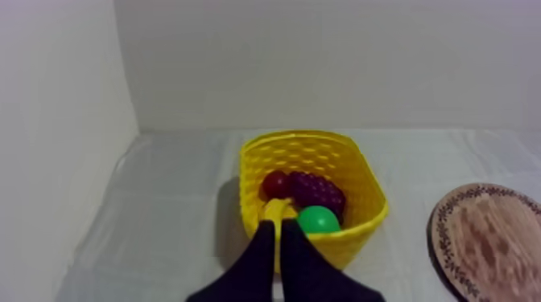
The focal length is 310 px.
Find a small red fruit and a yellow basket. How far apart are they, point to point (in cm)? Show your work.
Small red fruit: at (274, 185), depth ≈ 51.8 cm
Yellow basket: at (320, 152), depth ≈ 53.3 cm
Gap in the image plane ≈ 9.5 cm
Depth gap = 53.3 - 51.8 = 1.5 cm
Straight-line distance = √(gap in the image plane² + depth gap²) = √(9.5² + 1.5²) = 9.6 cm
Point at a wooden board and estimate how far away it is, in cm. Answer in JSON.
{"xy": [485, 220], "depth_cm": 44.8}
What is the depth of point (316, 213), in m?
0.43
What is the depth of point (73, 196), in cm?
45.6
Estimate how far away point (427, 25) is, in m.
0.59
